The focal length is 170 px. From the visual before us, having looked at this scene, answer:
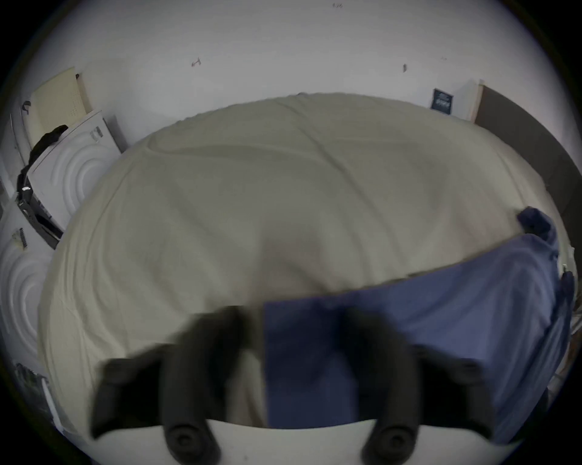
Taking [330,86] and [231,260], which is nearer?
[231,260]

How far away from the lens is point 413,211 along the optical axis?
5.16 inches

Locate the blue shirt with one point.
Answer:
[441, 315]

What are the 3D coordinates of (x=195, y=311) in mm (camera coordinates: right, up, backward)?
(-66, -54, -99)

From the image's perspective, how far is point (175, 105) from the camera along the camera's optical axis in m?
0.583

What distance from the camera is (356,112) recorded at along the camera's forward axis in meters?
0.322

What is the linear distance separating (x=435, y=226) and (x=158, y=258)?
25.3 cm

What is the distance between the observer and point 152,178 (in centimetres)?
22.2

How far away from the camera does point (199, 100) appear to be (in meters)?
0.596

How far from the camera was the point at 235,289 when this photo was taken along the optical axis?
0.107 meters

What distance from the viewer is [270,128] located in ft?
0.878

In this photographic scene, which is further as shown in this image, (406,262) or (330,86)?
(330,86)

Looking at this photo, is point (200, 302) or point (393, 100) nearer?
point (200, 302)

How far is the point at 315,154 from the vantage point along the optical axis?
0.631 ft

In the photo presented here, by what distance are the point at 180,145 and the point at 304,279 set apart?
0.384m

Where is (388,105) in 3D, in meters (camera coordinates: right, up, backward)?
(0.341, 0.449, -0.431)

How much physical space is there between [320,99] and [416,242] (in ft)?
1.883

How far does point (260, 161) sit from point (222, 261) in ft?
0.429
